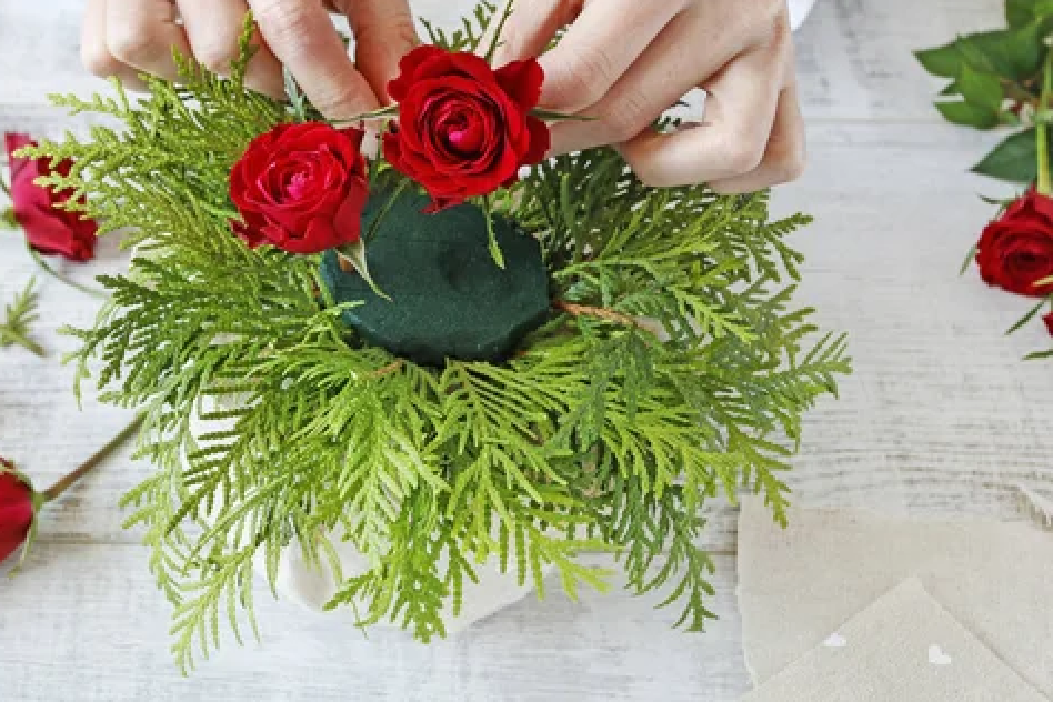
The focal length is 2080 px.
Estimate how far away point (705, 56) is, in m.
0.78
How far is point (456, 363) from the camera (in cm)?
77.2
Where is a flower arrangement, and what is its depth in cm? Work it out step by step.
Location: (425, 341)
Opposite edges: (105, 281), (805, 407)
Apparent span = √((805 - 105)² + (407 - 281)²) = 711 px
Real span ≈ 26.4 cm
Distance from the camera = focal length × real span / apparent span = 2080 × 26.4 / 711 = 77.2 cm
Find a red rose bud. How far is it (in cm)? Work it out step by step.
Location: (463, 123)
Opposite edges: (385, 132), (540, 121)
Apparent span = √((540 - 385)² + (132 - 121)²) = 155 px
Real span ≈ 4.9 cm
Distance from the camera = focal length × real span / apparent span = 2080 × 4.9 / 155 = 65.8 cm
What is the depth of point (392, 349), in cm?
77.8
